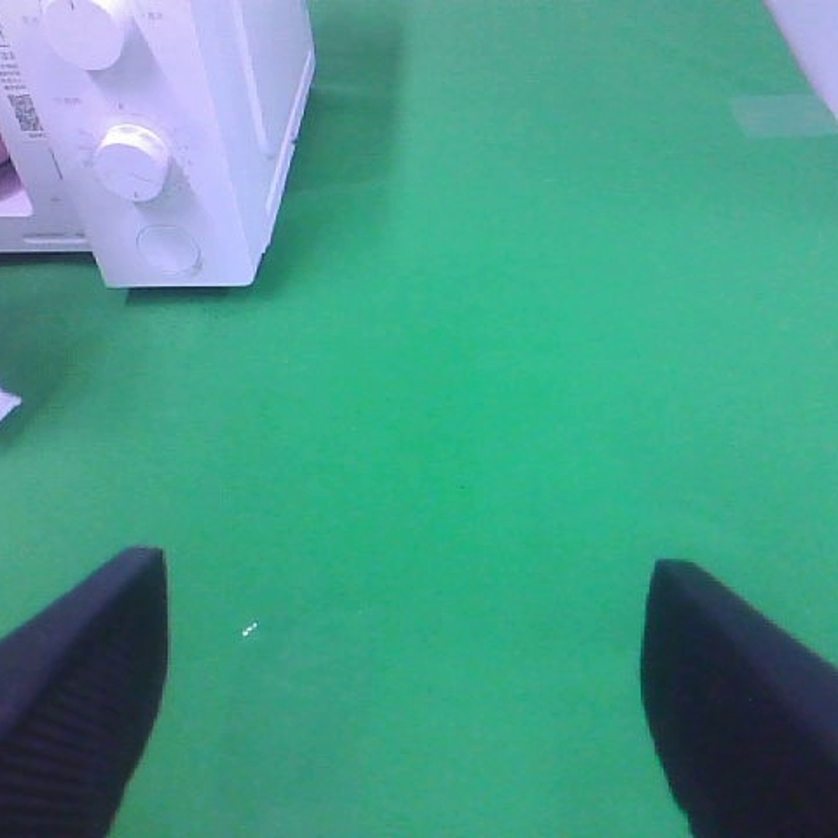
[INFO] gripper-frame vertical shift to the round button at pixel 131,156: up by 2 centimetres
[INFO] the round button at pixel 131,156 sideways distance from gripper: left by 14 centimetres
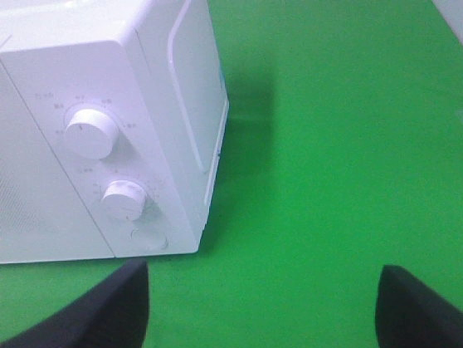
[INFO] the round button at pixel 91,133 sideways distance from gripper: left by 13 centimetres
